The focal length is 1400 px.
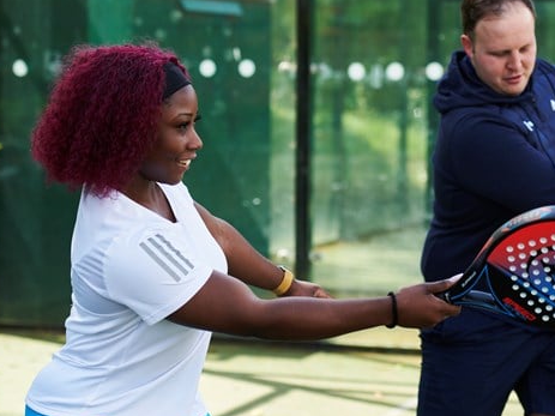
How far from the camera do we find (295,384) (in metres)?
7.79

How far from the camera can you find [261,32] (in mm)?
9055

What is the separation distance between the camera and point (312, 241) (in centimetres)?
899

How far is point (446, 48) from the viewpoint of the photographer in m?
8.69

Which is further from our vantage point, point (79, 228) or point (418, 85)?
point (418, 85)

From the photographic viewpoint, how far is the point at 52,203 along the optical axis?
31.0 ft

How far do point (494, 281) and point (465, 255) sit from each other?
105 centimetres

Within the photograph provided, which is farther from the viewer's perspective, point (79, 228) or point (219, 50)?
point (219, 50)

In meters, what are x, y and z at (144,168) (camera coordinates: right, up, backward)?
(-0.30, 0.09, -3.20)

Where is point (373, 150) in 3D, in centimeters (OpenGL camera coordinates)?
(61, 37, -896)

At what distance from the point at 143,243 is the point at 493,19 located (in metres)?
1.42

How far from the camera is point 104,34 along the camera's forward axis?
30.5 feet

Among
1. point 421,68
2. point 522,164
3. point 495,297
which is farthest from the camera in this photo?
point 421,68

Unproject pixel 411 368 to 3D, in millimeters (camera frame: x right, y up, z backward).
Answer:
(798, -954, -8309)

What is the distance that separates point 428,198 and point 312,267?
867 millimetres

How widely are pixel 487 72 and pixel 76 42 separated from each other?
5.65m

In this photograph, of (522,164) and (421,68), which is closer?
(522,164)

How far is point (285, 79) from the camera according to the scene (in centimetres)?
902

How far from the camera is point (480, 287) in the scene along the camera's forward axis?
3.07 metres

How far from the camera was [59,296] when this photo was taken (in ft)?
31.0

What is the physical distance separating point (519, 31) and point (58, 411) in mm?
1720

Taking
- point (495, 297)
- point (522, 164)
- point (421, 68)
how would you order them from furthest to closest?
point (421, 68) → point (522, 164) → point (495, 297)

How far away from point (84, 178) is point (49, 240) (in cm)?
642
